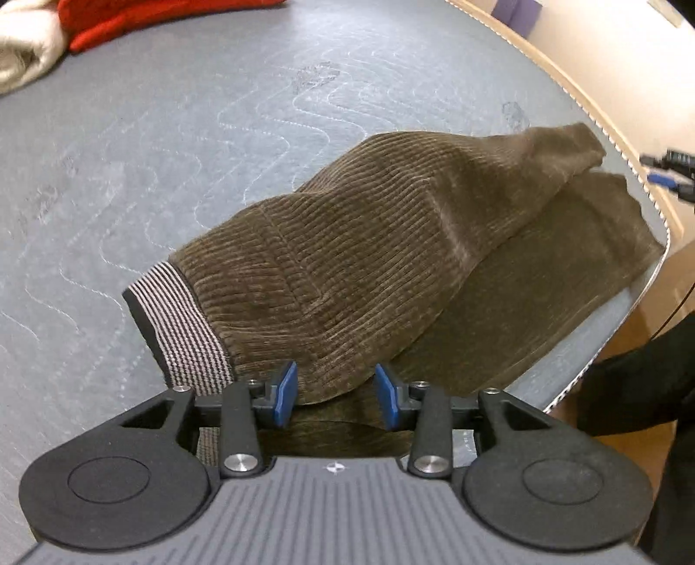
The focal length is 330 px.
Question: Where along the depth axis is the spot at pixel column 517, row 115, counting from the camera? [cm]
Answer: 52.7 cm from the camera.

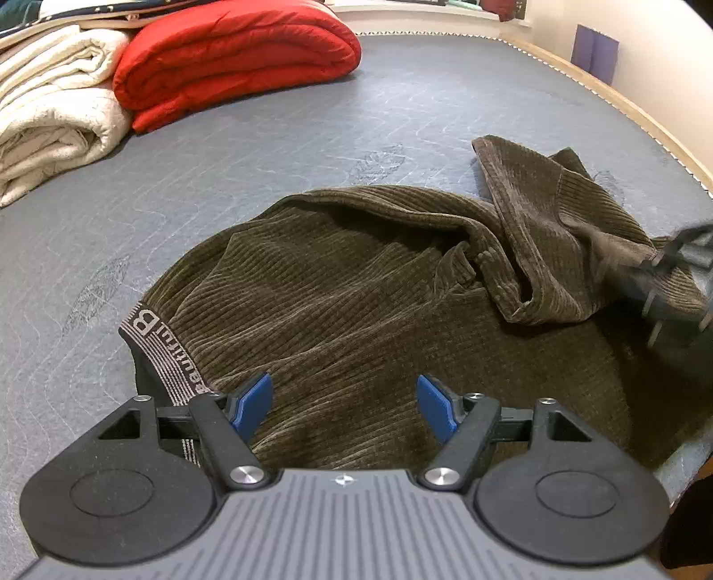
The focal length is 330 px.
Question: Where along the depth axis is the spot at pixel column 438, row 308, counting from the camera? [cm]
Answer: 27.3 cm from the camera.

